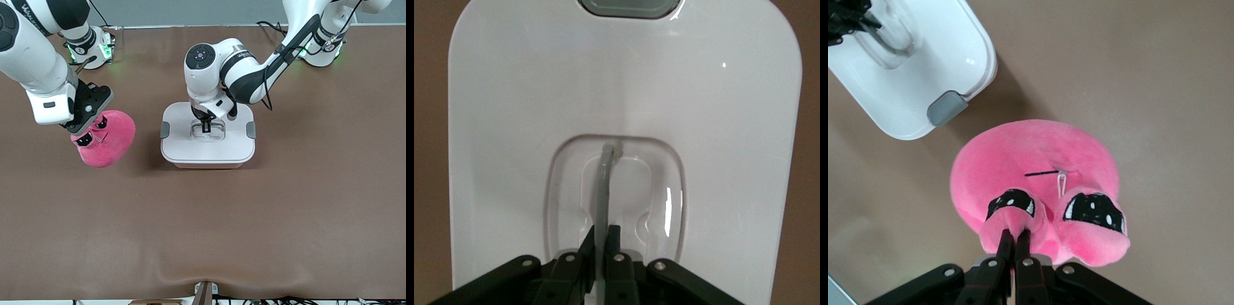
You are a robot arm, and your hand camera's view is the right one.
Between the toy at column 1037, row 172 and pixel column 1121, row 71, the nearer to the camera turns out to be the toy at column 1037, row 172.
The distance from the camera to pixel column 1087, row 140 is 233 millimetres.
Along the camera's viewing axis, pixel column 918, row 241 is 619 millimetres out.
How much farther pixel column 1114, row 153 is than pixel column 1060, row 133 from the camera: 296 millimetres.
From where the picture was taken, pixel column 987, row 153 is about 221 millimetres away.
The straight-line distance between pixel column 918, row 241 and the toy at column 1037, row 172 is 545 millimetres.
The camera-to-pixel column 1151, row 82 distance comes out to 488 millimetres.
